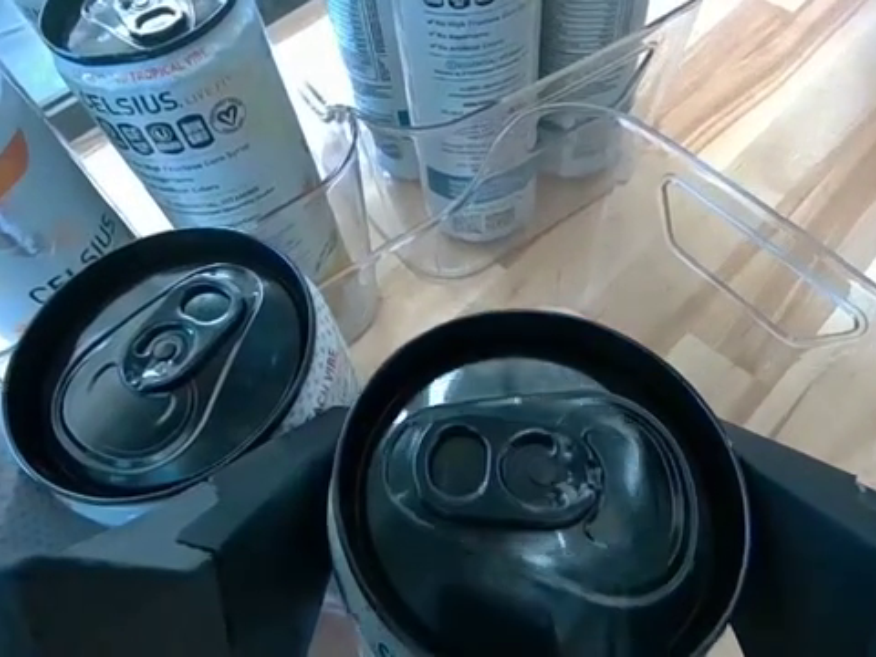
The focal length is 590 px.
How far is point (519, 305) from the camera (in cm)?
28.6
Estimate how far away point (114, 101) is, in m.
0.154
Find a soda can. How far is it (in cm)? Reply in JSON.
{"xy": [380, 93], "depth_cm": 26.7}
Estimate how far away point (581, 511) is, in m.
0.075
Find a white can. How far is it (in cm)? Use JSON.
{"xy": [165, 61], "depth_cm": 14.8}
